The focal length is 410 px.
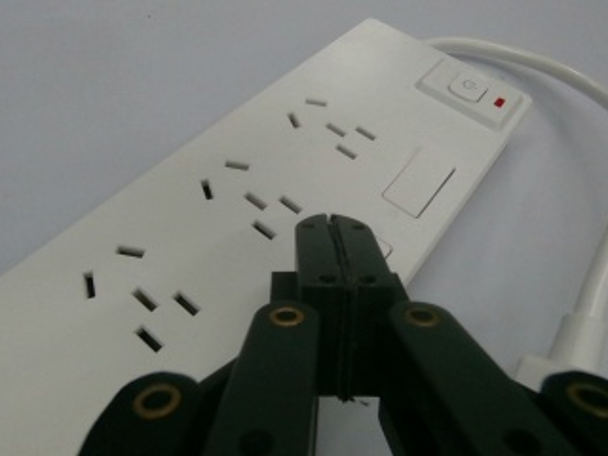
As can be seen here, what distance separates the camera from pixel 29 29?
202 mm

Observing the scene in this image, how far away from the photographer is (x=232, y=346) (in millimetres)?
104

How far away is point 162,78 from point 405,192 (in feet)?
0.42

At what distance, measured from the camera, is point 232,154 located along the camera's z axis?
0.456ft

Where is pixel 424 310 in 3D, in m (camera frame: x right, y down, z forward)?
(0.022, 0.015, 0.075)

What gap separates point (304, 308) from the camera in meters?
0.07

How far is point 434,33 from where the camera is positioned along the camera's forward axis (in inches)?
9.43

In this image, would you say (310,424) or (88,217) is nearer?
(310,424)

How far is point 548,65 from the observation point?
8.35 inches

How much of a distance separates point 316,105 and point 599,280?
0.11 meters

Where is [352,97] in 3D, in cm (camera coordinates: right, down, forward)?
(1.9, -5.1, 16.2)

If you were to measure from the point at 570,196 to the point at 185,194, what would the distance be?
161mm

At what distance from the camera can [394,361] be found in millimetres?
70

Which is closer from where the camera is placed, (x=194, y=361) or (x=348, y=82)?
(x=194, y=361)

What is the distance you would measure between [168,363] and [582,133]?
0.21m

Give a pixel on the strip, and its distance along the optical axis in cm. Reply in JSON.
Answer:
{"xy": [198, 200], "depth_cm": 12.7}

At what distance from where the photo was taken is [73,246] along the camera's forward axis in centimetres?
11.4
